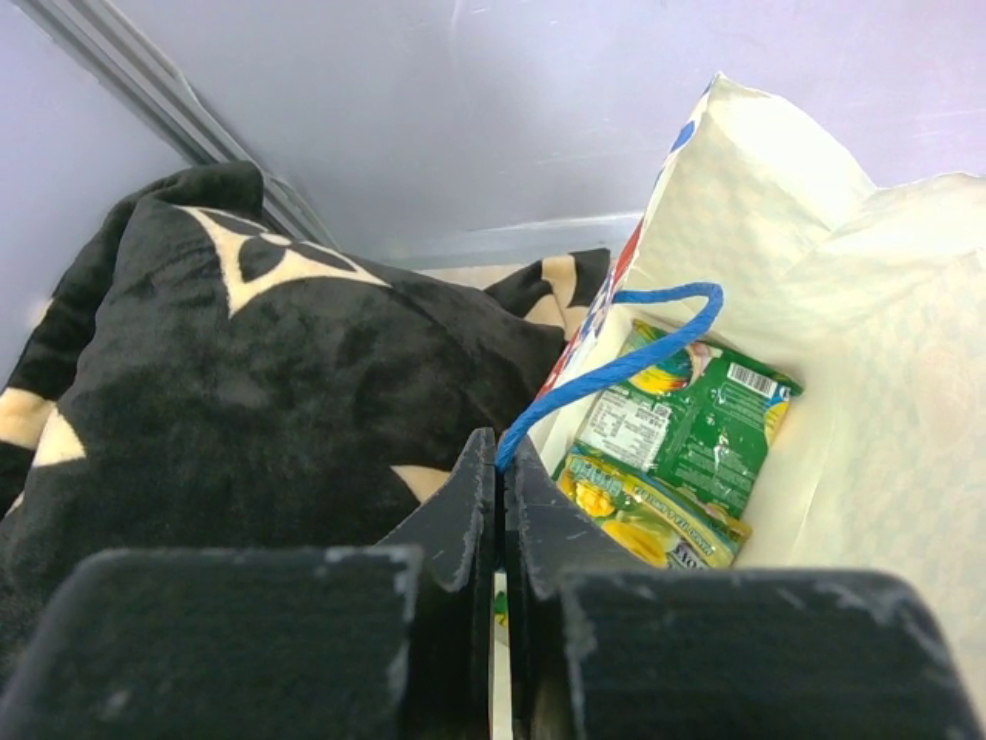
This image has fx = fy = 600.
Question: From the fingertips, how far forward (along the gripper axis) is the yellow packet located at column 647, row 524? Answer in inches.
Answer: 4.4in

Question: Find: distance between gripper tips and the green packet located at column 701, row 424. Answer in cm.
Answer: 33.3cm

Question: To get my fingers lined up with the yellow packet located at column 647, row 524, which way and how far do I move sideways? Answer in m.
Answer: Right 0.102m

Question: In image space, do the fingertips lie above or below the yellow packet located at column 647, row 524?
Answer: Above

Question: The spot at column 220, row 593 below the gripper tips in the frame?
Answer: Yes

